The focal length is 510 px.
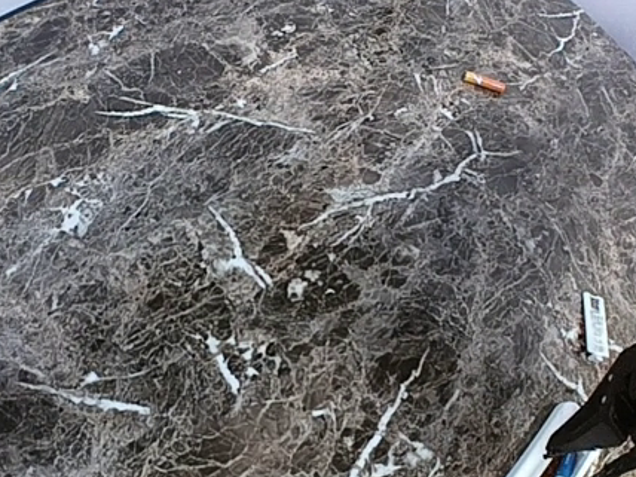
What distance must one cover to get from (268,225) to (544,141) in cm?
29.1

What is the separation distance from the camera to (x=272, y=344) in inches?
12.38

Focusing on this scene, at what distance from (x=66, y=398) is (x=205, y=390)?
8.7cm

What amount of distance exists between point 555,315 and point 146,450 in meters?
0.31

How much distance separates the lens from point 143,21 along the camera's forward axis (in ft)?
1.37

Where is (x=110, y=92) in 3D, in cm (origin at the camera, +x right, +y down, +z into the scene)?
(-16.3, -11.9, 37.4)

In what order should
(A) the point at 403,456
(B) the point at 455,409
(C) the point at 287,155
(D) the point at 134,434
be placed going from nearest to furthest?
(D) the point at 134,434 < (A) the point at 403,456 < (B) the point at 455,409 < (C) the point at 287,155

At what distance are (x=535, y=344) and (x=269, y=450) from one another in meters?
0.21

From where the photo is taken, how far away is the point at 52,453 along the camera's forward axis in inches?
9.91

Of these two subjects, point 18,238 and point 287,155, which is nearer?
point 18,238

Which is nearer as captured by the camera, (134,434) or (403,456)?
(134,434)

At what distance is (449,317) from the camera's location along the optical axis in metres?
0.35

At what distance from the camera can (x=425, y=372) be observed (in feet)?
1.08

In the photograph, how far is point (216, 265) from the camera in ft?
1.08

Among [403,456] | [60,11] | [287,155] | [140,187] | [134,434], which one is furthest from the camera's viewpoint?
[60,11]

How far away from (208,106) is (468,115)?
23.3 centimetres

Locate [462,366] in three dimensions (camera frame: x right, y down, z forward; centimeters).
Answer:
(10.1, 8.7, 33.7)

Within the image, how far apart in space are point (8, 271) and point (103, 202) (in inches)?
3.21

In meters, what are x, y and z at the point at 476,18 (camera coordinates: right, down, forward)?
(0.185, -0.251, 0.531)

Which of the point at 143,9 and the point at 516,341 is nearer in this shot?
the point at 516,341

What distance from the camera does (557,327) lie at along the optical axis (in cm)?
36.9

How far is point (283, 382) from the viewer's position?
30.5cm

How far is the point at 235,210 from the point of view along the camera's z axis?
1.152ft
